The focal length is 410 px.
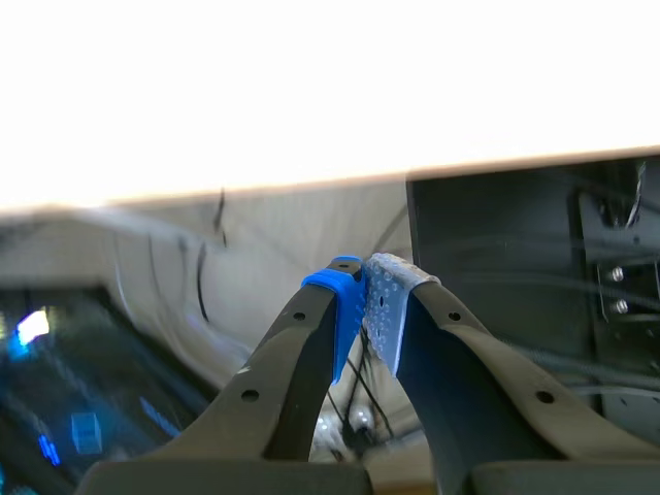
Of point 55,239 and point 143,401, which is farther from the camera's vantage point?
point 55,239

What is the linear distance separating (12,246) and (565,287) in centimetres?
110.0

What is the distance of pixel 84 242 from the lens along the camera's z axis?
36.11 inches

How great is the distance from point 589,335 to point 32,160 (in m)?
0.445

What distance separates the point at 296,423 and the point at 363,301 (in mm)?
55

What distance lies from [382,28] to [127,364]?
0.802m

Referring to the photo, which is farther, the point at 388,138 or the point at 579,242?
the point at 579,242

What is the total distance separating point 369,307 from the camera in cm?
12.6

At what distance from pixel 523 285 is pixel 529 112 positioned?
256mm

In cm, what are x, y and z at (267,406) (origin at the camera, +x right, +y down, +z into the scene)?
(-1.0, 2.4, 6.4)

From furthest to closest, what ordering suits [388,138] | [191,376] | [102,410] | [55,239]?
[55,239] > [191,376] > [102,410] > [388,138]

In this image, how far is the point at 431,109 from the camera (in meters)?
0.174

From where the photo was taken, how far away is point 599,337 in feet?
1.251

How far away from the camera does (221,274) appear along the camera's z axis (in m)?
0.904

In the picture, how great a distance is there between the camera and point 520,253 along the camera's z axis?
393 mm

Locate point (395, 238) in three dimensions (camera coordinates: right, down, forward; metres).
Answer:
(0.137, -0.039, 0.897)

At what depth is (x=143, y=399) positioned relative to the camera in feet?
2.513

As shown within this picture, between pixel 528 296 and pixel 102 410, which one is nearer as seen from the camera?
pixel 528 296

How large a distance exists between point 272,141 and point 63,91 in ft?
0.316

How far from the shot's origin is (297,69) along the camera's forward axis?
6.92 inches

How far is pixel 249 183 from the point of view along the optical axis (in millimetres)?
174

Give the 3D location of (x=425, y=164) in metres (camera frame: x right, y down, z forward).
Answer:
(0.039, -0.039, 0.173)

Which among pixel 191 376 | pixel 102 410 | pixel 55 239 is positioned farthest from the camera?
pixel 55 239
